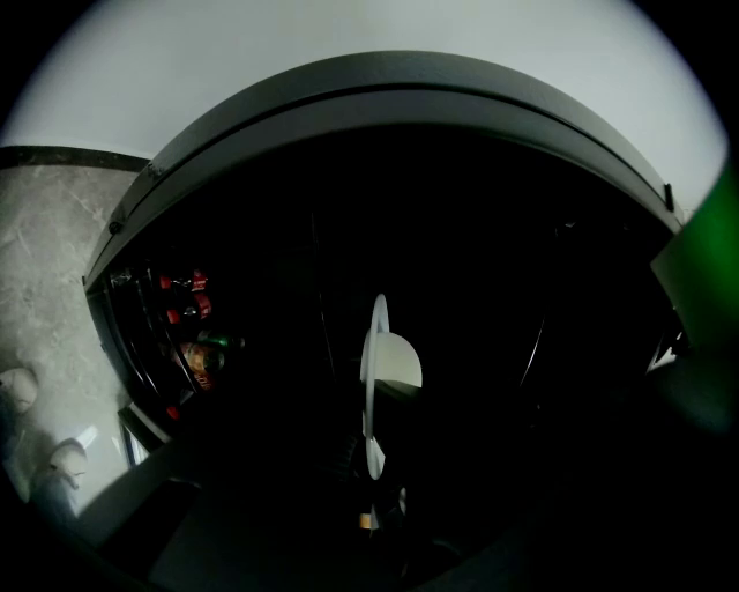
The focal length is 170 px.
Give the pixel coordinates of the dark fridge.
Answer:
(486, 230)

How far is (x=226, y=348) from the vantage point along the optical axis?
291 millimetres
